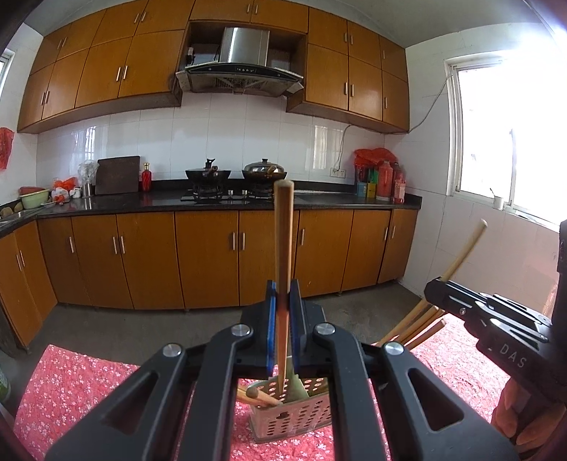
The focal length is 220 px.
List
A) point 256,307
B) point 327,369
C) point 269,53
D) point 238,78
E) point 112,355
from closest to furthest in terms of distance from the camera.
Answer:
point 327,369, point 256,307, point 112,355, point 238,78, point 269,53

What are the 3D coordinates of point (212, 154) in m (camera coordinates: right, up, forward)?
(-0.561, 0.609, 1.641)

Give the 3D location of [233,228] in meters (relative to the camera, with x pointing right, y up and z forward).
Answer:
(-0.293, 0.013, 1.288)

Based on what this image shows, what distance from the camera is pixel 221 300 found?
1410 millimetres

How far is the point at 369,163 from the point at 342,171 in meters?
0.274

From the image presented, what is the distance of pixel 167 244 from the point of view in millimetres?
1182

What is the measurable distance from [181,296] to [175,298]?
1.94 inches

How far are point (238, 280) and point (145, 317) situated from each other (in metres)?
0.734

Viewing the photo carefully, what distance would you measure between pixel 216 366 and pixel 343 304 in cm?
173.4

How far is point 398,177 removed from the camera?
5.658 feet

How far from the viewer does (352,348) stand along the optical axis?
67mm

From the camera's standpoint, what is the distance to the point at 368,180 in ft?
6.460

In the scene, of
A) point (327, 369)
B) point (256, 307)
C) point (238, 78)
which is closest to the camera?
point (327, 369)

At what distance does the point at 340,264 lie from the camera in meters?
1.616

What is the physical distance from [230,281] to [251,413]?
122.6 centimetres

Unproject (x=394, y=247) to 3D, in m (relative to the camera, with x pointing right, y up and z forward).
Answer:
(0.955, -0.148, 1.750)

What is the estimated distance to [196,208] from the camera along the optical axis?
3.886ft

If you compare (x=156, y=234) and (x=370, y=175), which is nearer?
(x=156, y=234)

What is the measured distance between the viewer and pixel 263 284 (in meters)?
1.470

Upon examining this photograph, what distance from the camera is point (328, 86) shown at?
1402 millimetres

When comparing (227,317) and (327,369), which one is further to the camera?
(227,317)

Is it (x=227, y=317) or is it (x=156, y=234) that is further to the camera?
(x=227, y=317)

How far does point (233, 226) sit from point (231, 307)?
618mm
